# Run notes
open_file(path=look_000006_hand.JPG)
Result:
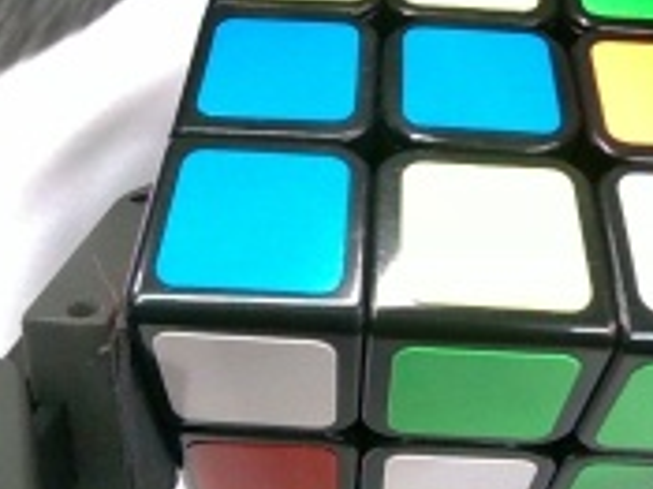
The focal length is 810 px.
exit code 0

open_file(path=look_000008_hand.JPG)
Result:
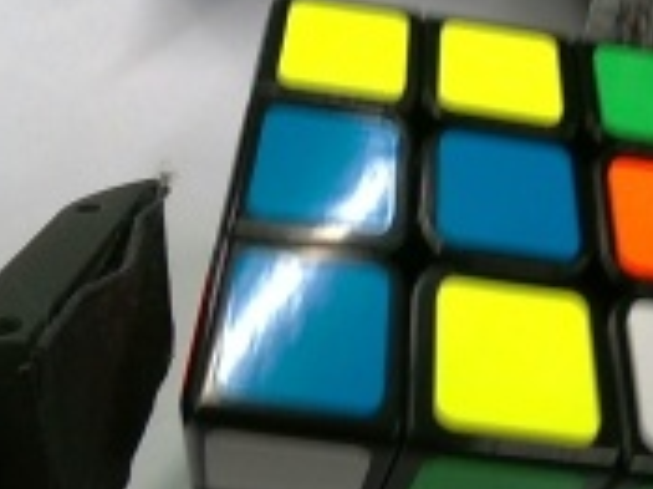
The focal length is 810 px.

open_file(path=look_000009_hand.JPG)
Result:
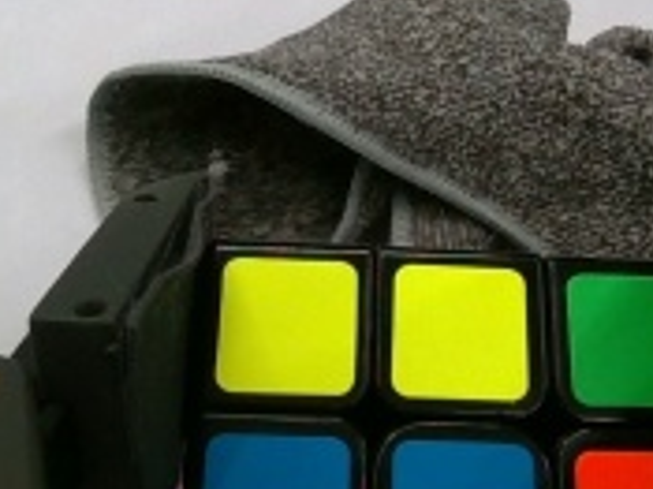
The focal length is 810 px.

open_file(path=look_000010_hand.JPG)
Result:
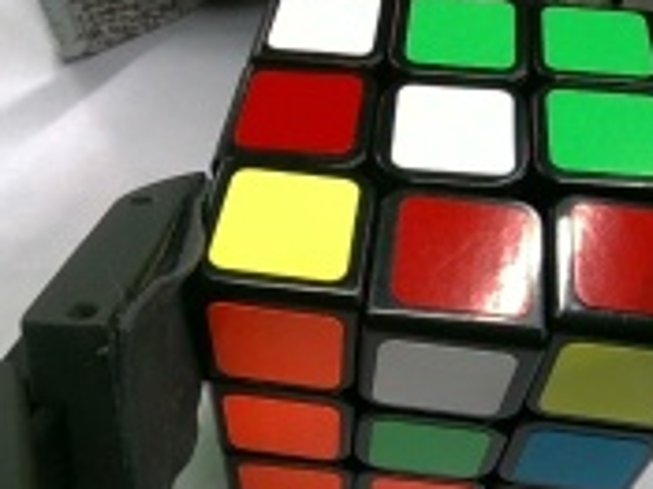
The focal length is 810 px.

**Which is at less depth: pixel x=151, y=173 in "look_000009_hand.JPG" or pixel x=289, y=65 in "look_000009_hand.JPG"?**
pixel x=289, y=65 in "look_000009_hand.JPG"

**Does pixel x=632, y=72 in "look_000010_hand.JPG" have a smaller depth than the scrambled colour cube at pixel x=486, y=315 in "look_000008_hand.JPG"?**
nope

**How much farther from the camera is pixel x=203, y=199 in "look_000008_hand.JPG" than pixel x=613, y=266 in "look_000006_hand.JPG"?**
8.2 centimetres

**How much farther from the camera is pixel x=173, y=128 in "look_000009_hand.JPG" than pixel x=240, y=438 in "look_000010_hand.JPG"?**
13.9 centimetres

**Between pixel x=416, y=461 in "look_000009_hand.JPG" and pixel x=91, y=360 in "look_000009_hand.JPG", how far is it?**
3.5 centimetres

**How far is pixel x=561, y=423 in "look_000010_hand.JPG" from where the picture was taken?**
9.0 centimetres

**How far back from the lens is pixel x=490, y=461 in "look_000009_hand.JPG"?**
8.4 centimetres

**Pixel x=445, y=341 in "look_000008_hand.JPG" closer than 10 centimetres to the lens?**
yep

